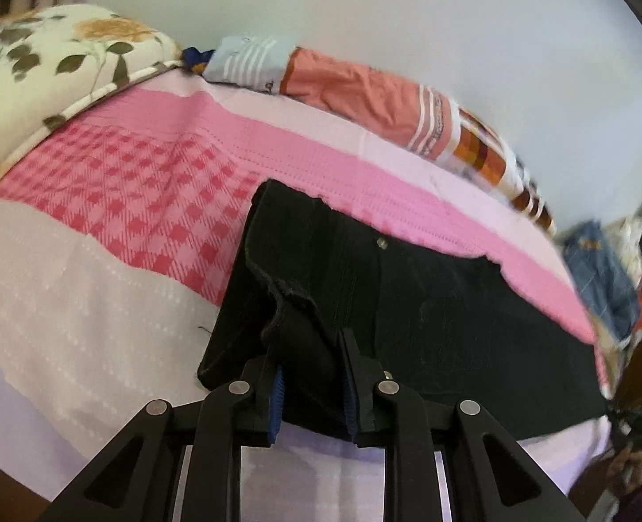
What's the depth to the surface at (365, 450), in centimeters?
14.6 centimeters.
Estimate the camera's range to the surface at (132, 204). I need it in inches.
7.5 inches.
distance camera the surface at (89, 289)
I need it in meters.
0.135 meters.
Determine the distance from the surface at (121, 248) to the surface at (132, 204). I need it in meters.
0.048 meters.
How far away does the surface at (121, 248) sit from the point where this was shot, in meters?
0.165 meters.
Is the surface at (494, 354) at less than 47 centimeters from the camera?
Yes.
